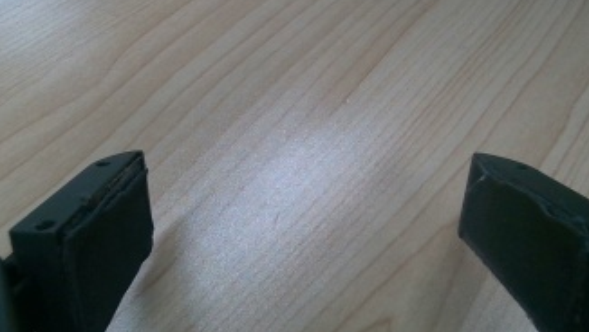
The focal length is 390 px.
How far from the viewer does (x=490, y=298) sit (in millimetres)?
111

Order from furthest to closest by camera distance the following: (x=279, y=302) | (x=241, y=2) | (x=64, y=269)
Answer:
(x=241, y=2), (x=279, y=302), (x=64, y=269)

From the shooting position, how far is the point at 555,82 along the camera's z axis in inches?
5.98

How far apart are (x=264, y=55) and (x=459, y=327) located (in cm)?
11.1

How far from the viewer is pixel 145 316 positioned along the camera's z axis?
0.336 feet

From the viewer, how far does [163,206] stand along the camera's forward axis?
117 mm

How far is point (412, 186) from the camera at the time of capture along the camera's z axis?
127 millimetres

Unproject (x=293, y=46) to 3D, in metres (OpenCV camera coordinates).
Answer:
(-0.001, -0.046, 0.151)

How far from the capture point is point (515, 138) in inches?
5.45

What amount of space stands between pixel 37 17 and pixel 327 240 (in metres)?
0.139

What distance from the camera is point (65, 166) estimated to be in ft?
0.396

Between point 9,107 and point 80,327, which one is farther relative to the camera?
point 9,107

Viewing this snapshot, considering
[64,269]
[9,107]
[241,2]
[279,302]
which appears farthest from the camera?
[241,2]

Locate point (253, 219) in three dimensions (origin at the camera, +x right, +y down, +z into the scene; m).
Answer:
(-0.012, 0.016, 0.117)

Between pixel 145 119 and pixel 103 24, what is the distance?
4.9 centimetres

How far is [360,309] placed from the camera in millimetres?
107

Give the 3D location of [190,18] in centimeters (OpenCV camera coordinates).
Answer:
(-4.1, -5.8, 15.4)

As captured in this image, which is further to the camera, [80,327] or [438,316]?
[438,316]

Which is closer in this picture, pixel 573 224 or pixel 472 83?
pixel 573 224

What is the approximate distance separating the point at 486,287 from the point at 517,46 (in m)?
0.101

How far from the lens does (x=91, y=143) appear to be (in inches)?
4.93

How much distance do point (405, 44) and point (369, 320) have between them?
0.105 metres

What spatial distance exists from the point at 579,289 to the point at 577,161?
0.090 metres
